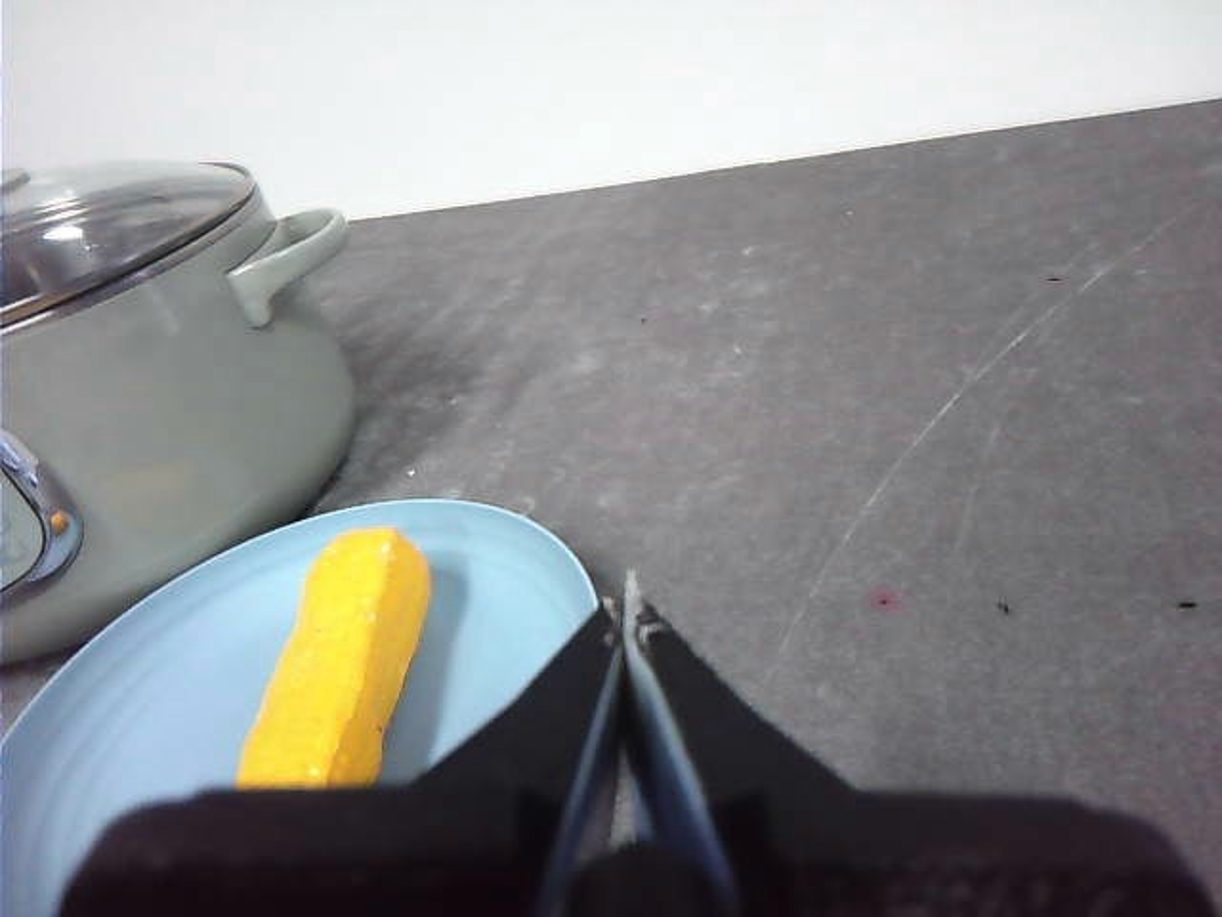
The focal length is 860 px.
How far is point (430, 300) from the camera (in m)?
0.614
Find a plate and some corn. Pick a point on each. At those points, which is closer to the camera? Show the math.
Plate: at (136, 709), depth: about 30.8 cm
Corn: at (346, 658), depth: about 26.2 cm
Depths: 26.2 < 30.8
Closer: corn
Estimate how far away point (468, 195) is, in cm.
80.0
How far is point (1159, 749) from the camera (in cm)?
22.7
